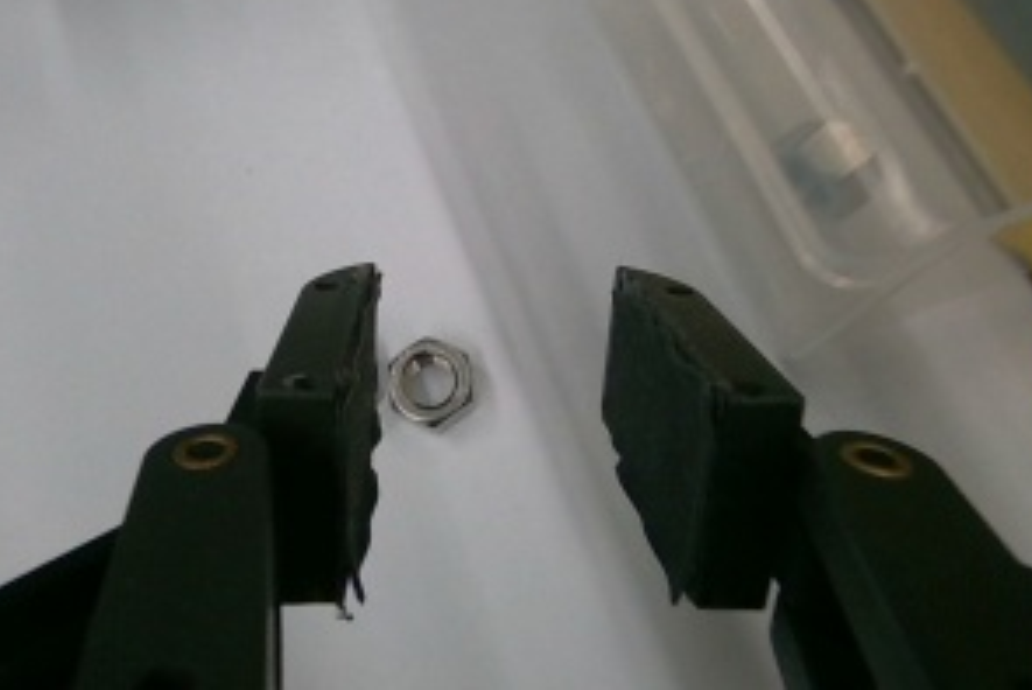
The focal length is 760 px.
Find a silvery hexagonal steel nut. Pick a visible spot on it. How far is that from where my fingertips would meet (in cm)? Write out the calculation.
Where the fingertips would meet: pixel (478, 313), depth ≈ 11.2 cm
Silvery hexagonal steel nut: pixel (432, 411), depth ≈ 19.3 cm
Ahead = object depth − fingertip depth = 19.3 − 11.2 = 8.1 cm
Right of the fingertips ≈ -0.5 cm
Down from the fingertips ≈ 2.9 cm
Distance = √(ahead² + right² + down²) = √(8.1² + (-0.5)² + 2.9²) = 8.6 cm
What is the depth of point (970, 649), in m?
0.048
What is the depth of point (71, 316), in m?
0.223
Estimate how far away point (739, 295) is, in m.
0.199
